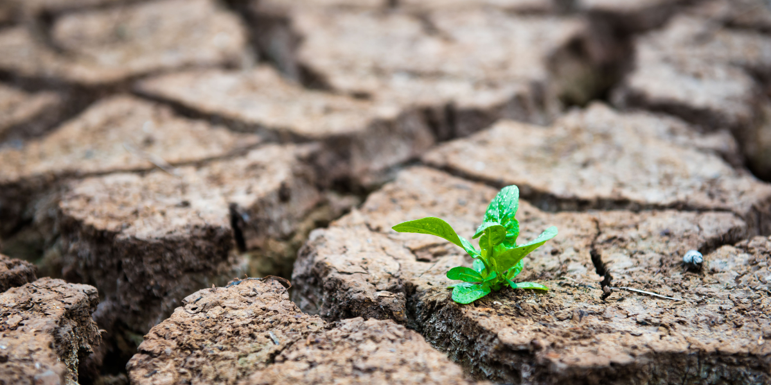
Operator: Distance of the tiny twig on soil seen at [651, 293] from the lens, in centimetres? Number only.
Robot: 24.0
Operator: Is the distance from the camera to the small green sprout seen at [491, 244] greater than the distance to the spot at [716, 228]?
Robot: no
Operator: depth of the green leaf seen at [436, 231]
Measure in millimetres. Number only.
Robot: 232
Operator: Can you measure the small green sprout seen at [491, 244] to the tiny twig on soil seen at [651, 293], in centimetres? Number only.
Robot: 6.1
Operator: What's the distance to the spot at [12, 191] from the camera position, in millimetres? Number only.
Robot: 307
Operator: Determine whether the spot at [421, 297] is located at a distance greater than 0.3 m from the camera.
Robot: no
